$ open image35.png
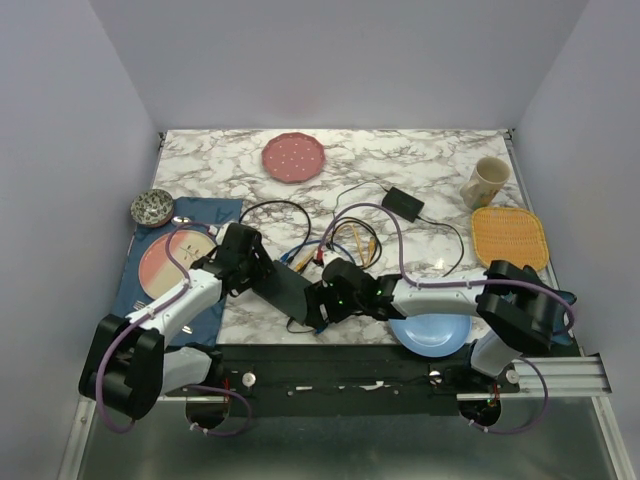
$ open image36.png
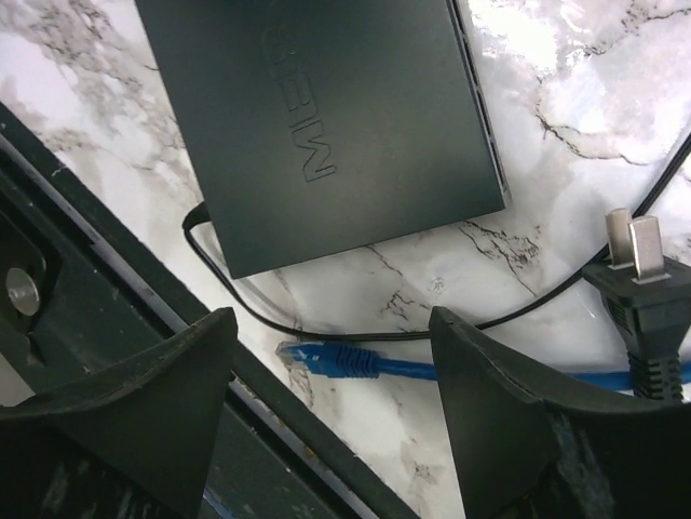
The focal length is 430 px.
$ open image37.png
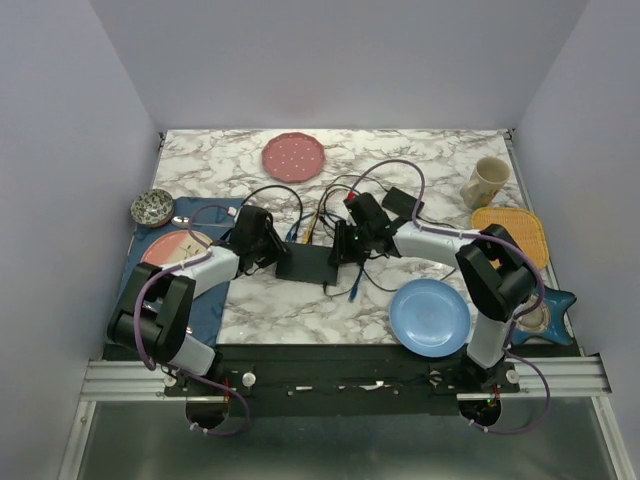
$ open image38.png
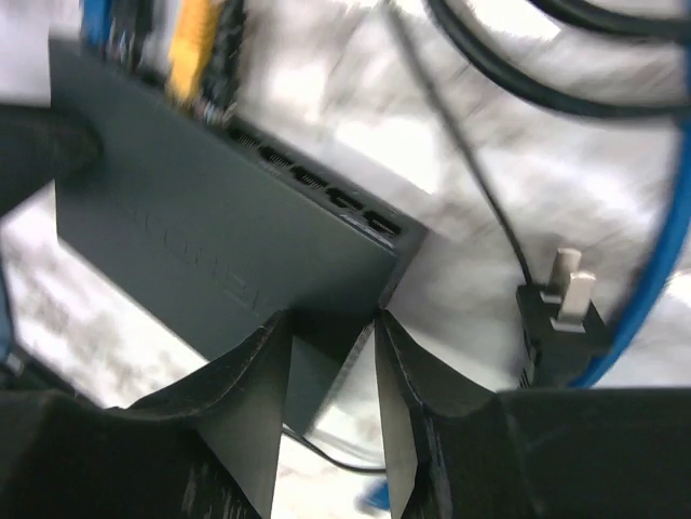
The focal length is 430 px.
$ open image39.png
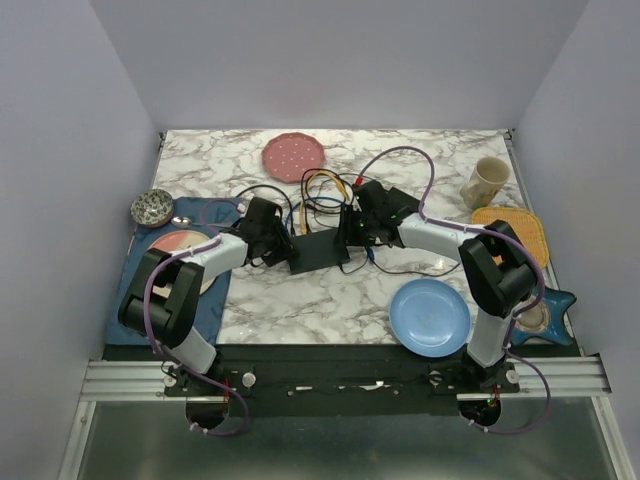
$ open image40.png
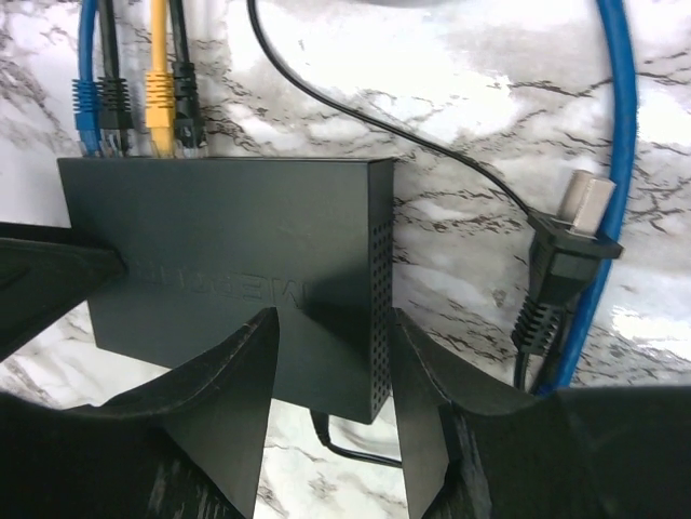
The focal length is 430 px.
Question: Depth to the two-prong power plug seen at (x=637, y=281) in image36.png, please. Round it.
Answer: 10 cm

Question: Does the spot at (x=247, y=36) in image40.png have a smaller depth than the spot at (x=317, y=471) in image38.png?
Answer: Yes

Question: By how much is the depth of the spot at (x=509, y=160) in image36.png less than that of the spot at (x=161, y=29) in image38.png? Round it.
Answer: 3 cm

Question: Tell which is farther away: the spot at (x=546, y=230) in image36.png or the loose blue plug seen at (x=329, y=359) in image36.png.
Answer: The loose blue plug seen at (x=329, y=359) in image36.png

